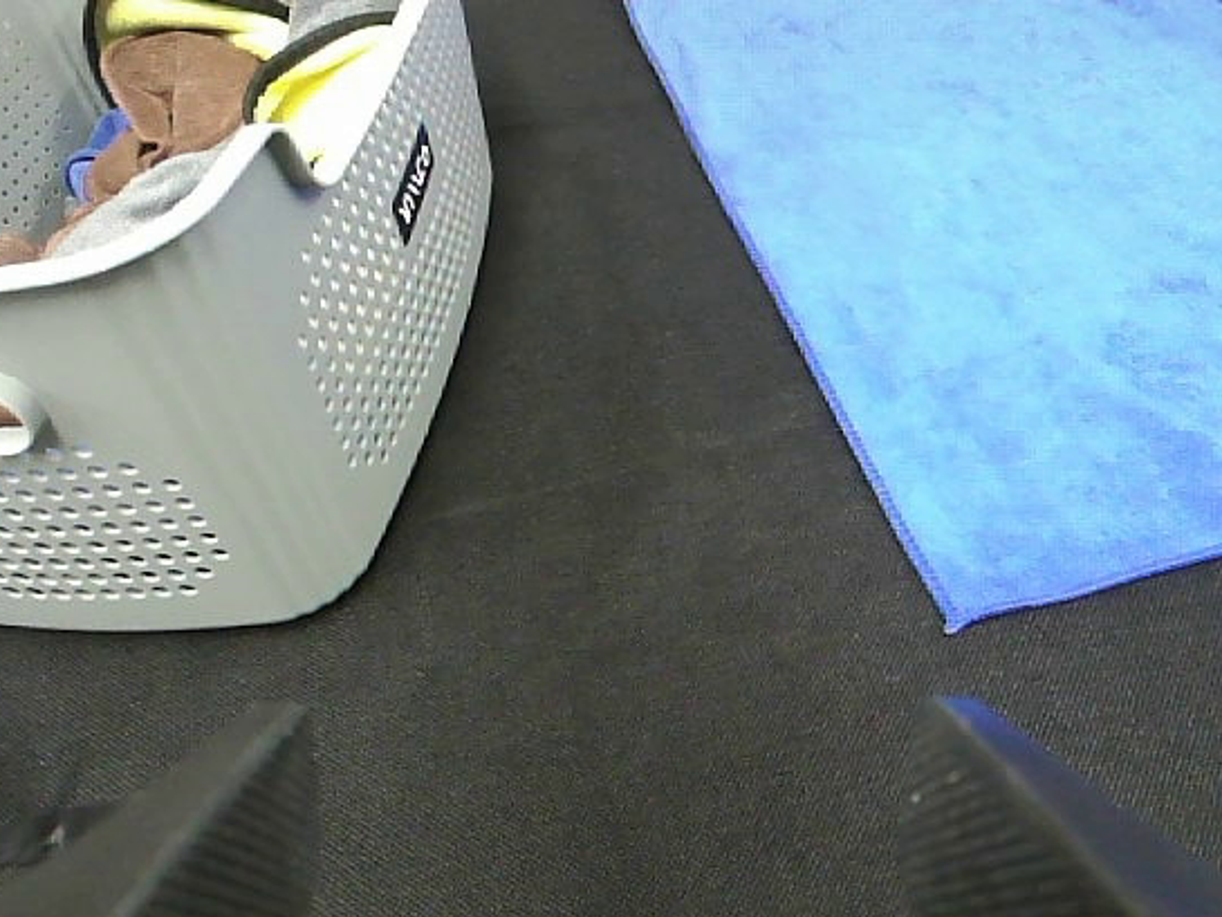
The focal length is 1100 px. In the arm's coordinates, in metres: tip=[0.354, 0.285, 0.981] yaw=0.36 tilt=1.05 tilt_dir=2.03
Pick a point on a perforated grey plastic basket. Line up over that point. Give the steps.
Perforated grey plastic basket: pixel (234, 449)
Spot straight below the gripper: below the image
Offset right in the image ≈ -0.145 m
Offset up in the image ≈ 0.190 m
Image right, in the arm's axes = (cos(yaw), sin(yaw)) = (cos(0.36), sin(0.36)) = (0.936, 0.352)
Image up, in the arm's axes = (-sin(yaw), cos(yaw)) = (-0.352, 0.936)
Move = offset right × image right + offset up × image up = -0.145 × (0.936, 0.352) + 0.190 × (-0.352, 0.936) = (-0.203, 0.127) m
New position = tip + move = (0.354, 0.285) + (-0.203, 0.127) = (0.151, 0.412) m
Distance to move = √((-0.203)² + 0.127²) = 0.239 m
Lined up already (within 0.02 m)? 0.239 ≥ 0.02, so no
